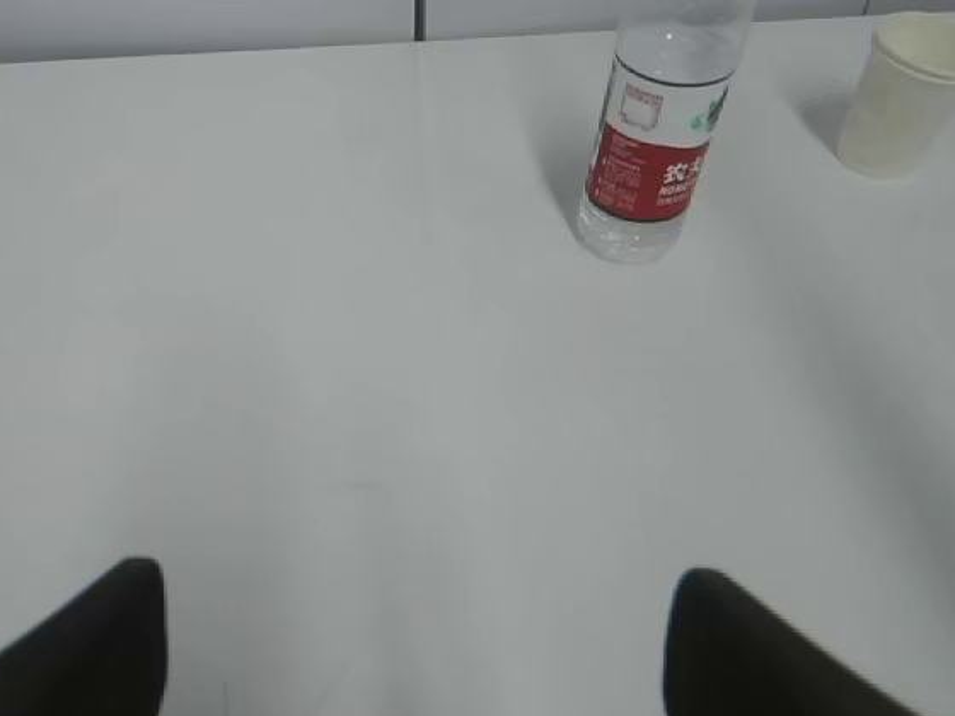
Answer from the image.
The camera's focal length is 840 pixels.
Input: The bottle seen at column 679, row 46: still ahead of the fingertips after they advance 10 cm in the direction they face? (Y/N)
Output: Y
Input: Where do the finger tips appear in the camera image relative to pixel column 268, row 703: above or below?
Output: above
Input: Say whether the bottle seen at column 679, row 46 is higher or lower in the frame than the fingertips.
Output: higher
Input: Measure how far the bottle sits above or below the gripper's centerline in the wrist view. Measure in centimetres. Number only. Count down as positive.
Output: -7.7
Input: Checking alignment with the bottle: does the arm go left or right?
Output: right
